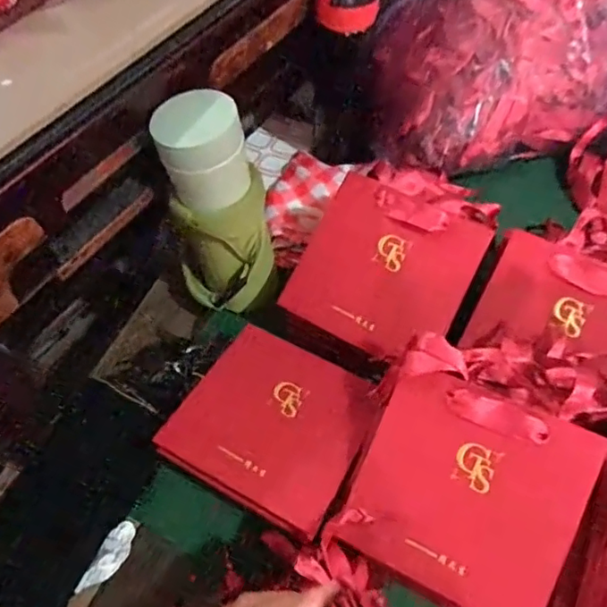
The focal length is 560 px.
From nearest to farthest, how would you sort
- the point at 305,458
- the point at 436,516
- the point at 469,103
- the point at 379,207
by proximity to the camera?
1. the point at 436,516
2. the point at 305,458
3. the point at 379,207
4. the point at 469,103

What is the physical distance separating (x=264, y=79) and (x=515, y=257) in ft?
1.129

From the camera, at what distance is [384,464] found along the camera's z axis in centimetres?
40.1

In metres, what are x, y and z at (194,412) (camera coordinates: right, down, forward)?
(-0.086, 0.086, 0.435)

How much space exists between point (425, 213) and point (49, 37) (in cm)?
32.3

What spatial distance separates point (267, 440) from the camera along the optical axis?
0.435m

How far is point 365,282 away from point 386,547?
0.216 m

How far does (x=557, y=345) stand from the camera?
18.17 inches

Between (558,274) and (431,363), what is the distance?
0.163 m

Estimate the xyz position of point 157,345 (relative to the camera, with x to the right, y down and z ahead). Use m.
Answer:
(-0.158, 0.046, 0.597)

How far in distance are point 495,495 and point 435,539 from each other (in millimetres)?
51

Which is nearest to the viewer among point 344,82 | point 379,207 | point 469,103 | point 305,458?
point 305,458

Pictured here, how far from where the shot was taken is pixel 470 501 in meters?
0.385

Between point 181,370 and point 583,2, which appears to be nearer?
point 181,370

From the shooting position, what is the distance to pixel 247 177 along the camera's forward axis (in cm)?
47.2

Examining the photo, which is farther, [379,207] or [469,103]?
[469,103]

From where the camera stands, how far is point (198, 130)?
0.420 metres

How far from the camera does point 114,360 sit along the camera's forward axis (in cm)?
55.9

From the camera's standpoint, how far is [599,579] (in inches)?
14.06

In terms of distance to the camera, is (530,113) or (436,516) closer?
(436,516)

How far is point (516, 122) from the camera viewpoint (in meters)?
0.603

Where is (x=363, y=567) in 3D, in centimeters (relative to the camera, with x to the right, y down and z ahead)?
(3.9, 17.2, 36.3)

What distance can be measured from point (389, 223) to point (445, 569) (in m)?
0.274
